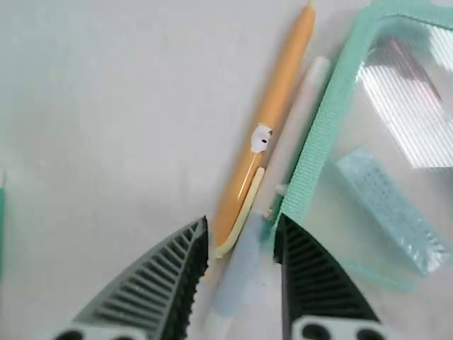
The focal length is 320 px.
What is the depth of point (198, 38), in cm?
18.3
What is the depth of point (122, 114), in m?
0.18
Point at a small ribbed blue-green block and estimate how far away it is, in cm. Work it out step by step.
Position in the image: (389, 205)
Edge pixels: (346, 155), (437, 267)
Apparent span = sqrt((437 - 346)**2 + (267 - 155)**2) = 144 px
Actual span ~ 6.7 cm
Distance from the camera = focal length * actual span / apparent span = 320 * 6.7 / 144 = 14.9 cm
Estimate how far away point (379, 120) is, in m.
0.16
